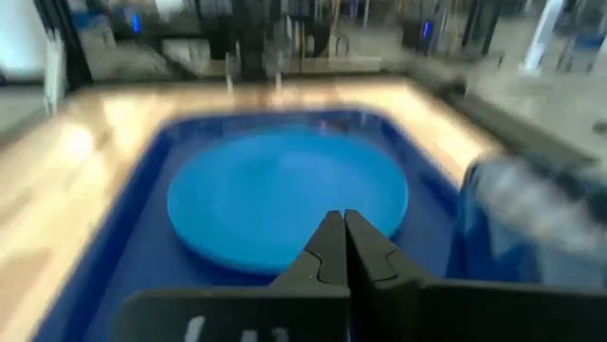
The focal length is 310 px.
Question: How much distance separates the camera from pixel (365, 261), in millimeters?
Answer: 71 millimeters

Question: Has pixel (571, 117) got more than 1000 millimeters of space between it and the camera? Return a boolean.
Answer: true

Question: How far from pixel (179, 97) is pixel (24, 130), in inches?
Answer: 9.7 inches

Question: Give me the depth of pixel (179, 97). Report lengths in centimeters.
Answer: 61.3 centimeters

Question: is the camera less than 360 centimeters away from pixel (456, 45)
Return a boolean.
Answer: false

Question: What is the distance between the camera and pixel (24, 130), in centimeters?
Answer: 46.4 centimeters

